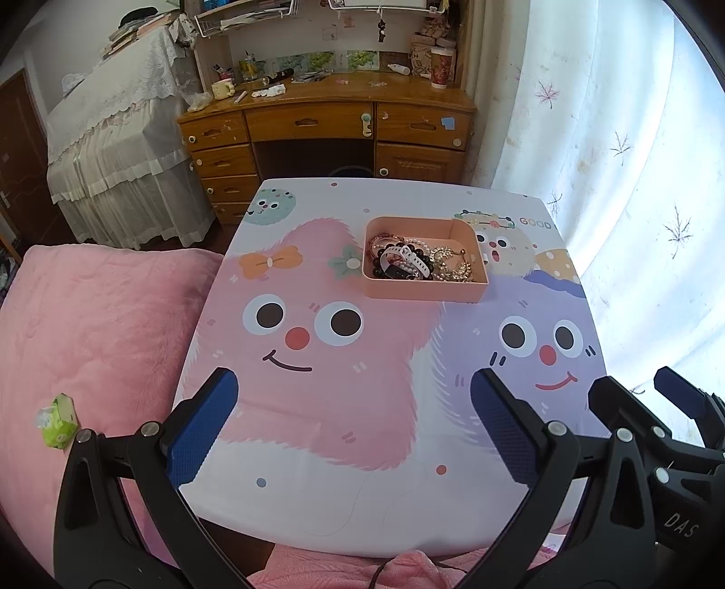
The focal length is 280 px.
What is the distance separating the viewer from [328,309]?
0.407 m

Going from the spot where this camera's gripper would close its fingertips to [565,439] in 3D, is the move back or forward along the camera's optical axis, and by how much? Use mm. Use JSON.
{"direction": "back", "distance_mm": 72}

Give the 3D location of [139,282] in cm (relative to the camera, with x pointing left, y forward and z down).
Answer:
(60.5, 60.9, -0.5)

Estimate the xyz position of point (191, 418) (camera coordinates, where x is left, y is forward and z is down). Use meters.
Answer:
(0.054, 0.073, 0.045)

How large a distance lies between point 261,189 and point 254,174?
25.10 inches

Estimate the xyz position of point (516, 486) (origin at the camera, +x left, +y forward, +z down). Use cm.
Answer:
(-20.7, 24.0, 26.0)

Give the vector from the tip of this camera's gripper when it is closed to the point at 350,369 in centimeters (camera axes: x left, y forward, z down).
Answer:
(0.6, 22.2, 7.6)

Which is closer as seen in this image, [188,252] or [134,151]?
[188,252]

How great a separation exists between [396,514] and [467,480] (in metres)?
0.095

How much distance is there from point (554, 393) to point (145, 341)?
0.829 m

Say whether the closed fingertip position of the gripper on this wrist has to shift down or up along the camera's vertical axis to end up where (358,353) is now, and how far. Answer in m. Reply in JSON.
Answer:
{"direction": "down", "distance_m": 0.059}

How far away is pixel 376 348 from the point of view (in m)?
0.368

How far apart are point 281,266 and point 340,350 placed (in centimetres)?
18.2

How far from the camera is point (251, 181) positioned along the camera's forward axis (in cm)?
115.3

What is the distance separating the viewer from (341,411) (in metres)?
0.321

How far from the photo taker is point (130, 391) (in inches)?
17.80

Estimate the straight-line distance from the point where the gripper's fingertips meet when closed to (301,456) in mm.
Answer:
244

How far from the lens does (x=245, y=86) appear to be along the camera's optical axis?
1028mm

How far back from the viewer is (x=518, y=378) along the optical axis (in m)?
0.327

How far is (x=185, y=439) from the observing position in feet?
0.215

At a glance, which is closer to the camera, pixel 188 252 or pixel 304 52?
pixel 188 252

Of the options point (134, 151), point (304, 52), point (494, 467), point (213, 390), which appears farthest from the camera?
point (304, 52)

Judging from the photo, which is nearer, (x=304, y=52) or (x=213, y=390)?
(x=213, y=390)

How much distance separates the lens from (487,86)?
66.2cm

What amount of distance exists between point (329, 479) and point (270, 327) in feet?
0.745

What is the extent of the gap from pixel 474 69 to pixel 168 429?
121.1 cm

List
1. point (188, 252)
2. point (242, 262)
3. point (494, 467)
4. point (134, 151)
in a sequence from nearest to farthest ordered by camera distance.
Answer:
point (494, 467) → point (242, 262) → point (188, 252) → point (134, 151)
